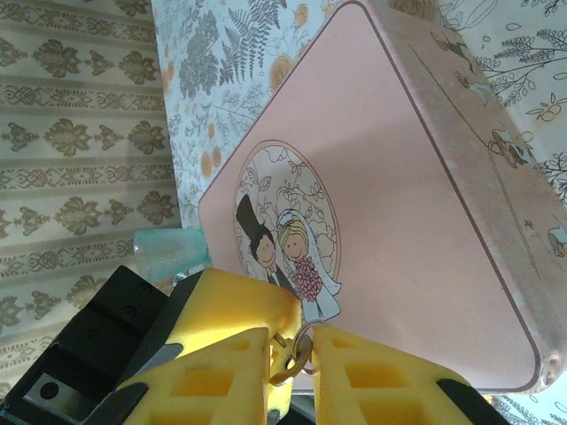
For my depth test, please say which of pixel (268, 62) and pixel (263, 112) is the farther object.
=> I'd go with pixel (268, 62).
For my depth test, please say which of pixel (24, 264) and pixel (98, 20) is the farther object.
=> I'd go with pixel (98, 20).
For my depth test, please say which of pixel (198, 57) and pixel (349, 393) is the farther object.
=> I'd go with pixel (198, 57).
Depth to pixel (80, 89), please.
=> It's about 24.8 in away.
